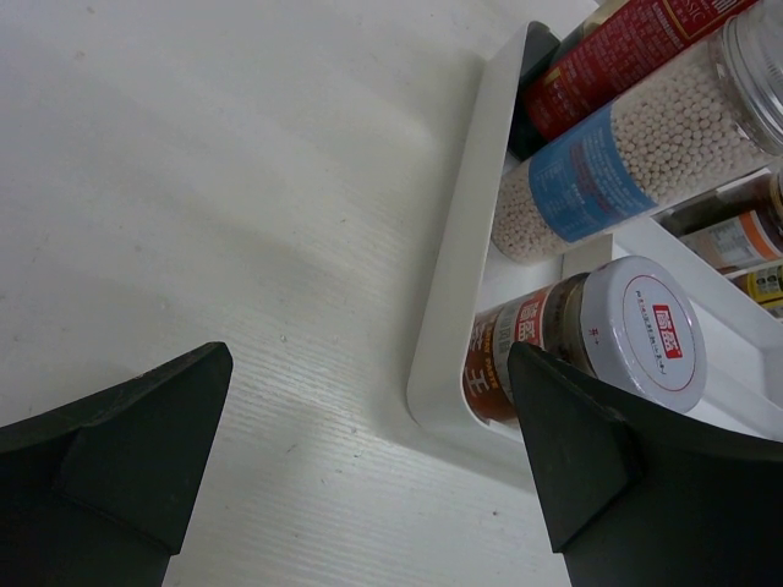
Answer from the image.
Query: Does the jar at x=700, y=125 appear on the left or right relative to the tool tip?
Result: right
Query: gripper pushed 0.2 m where it points... still short of the jar at x=700, y=125?
Result: no
